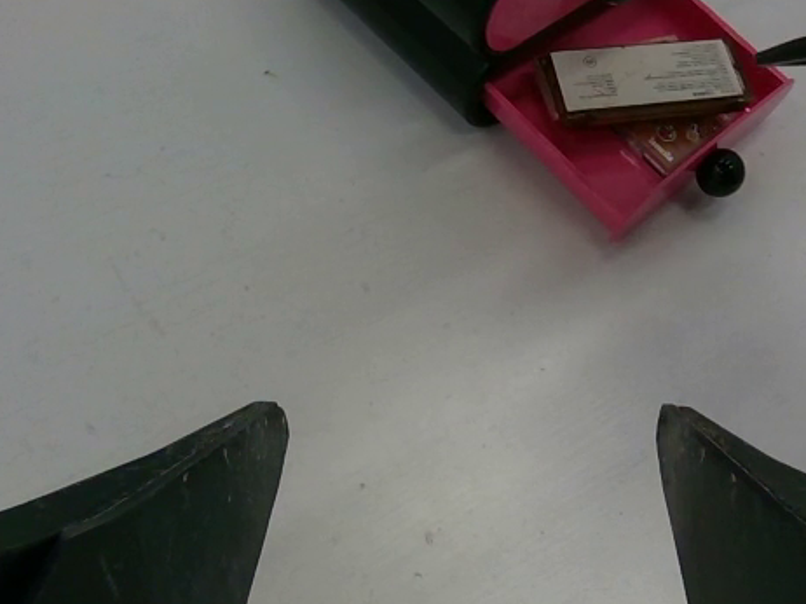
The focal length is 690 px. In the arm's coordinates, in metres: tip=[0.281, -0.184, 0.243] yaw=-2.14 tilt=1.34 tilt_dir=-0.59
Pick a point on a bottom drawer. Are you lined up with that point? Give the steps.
Bottom drawer: pixel (594, 161)
Going straight down, the gripper lands at: (439, 566)
Gap right in the picture: about 0.089 m
Gap up in the picture: about 0.254 m
Picture right, in the arm's axes = (cos(yaw), sin(yaw)) = (cos(-2.14), sin(-2.14)) = (-0.539, -0.842)
Picture up, in the arm's axes = (-sin(yaw), cos(yaw)) = (0.842, -0.539)
Move = gap right * picture right + gap up * picture up = 0.089 * (-0.539, -0.842) + 0.254 * (0.842, -0.539) = (0.166, -0.212) m
New position = tip + move = (0.281, -0.184) + (0.166, -0.212) = (0.447, -0.396) m
Length of the move = sqrt(0.166^2 + (-0.212)^2) = 0.269 m
Lined up (within 0.02 m)? 0.269 >= 0.02, so no
